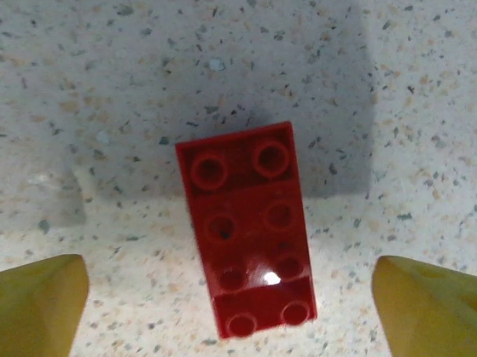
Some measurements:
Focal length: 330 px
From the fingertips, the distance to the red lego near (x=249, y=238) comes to 0.5 in.
